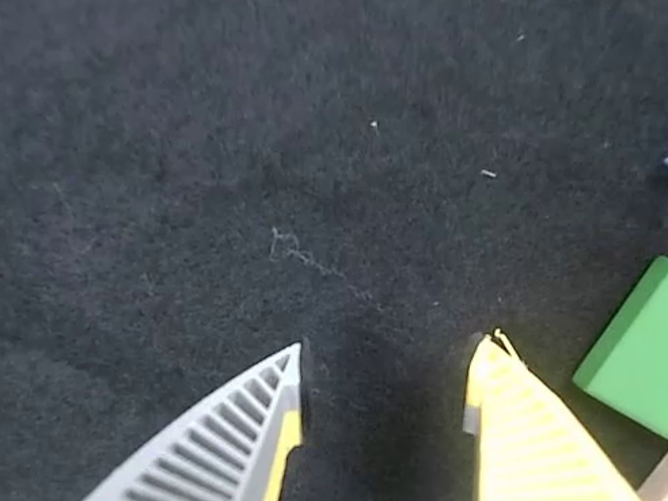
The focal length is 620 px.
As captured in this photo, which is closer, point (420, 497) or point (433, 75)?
point (433, 75)

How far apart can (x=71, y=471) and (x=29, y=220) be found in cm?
6.3

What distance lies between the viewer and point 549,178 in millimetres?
139

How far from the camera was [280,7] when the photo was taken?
13.1 cm

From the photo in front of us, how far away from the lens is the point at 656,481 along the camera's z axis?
153mm

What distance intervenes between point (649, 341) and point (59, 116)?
5.50 inches

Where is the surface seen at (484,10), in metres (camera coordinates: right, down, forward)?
(0.031, -0.050, 0.131)

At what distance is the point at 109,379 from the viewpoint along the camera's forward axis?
148mm

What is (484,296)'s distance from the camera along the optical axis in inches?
5.70

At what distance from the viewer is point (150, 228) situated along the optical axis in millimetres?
141

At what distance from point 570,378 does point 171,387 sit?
9.7 cm

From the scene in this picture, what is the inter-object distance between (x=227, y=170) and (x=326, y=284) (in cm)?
3.4

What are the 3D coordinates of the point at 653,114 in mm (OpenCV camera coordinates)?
(70, -30, 136)

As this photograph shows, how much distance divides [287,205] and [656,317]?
0.086 meters

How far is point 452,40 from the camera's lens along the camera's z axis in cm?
13.2

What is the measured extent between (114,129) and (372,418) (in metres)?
0.090

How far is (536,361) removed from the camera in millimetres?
148

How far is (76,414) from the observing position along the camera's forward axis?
0.150 metres

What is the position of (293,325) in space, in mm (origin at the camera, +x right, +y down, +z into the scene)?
(-9, 18, 145)
